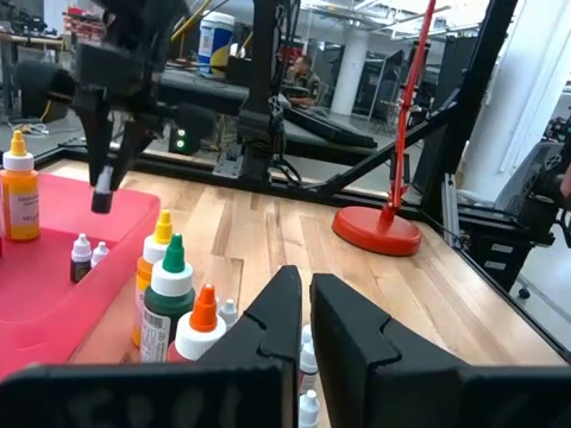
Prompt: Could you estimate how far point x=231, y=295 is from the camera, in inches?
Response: 17.1 in

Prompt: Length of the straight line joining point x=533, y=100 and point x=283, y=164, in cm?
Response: 352.5 cm

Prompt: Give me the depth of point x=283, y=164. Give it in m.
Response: 0.768 m

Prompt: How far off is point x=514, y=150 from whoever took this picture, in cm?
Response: 357.9 cm

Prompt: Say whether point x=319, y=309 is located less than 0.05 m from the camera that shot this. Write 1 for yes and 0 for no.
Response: 0

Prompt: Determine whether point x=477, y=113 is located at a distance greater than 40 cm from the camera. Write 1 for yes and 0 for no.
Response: 1

